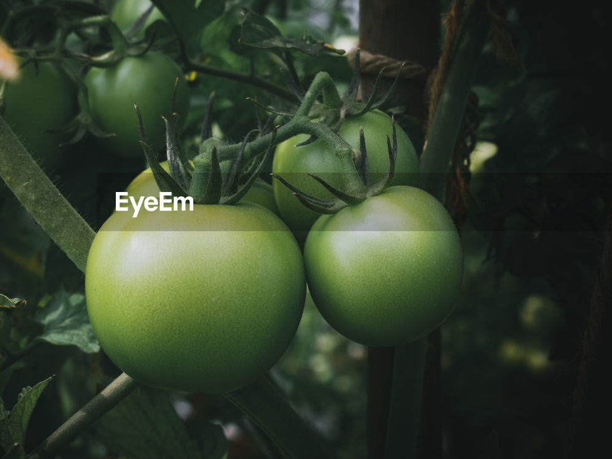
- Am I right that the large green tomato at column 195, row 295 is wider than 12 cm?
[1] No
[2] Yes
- 1
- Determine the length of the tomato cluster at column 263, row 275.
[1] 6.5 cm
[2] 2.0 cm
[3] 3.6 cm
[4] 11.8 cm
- 4
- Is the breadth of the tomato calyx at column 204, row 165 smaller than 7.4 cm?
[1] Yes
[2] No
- 1
